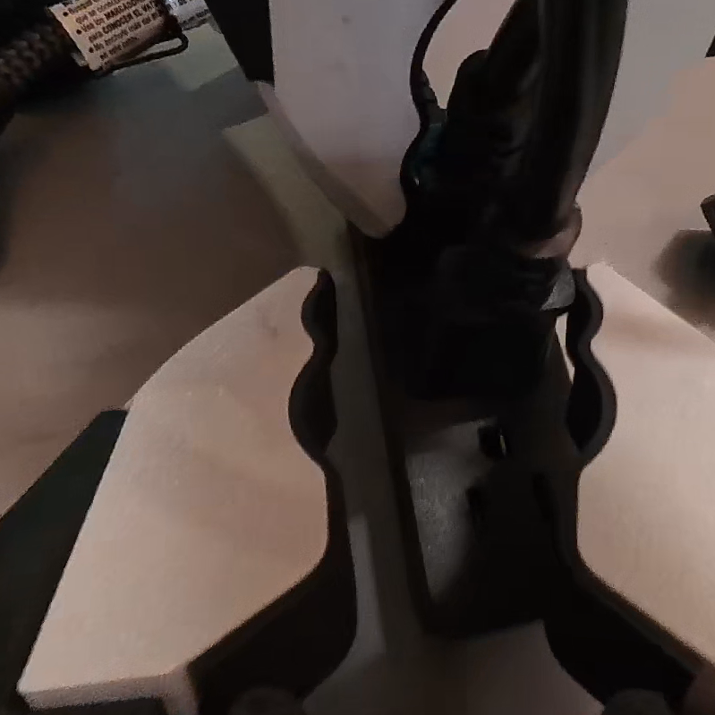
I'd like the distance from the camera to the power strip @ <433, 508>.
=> About 14.0 centimetres from the camera.
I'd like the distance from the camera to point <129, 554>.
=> About 7.8 centimetres from the camera.
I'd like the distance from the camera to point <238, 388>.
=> About 9.9 centimetres from the camera.
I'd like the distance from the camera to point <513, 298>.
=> About 11.3 centimetres from the camera.
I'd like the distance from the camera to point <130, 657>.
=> About 6.9 centimetres from the camera.
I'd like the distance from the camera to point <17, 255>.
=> About 18.1 centimetres from the camera.
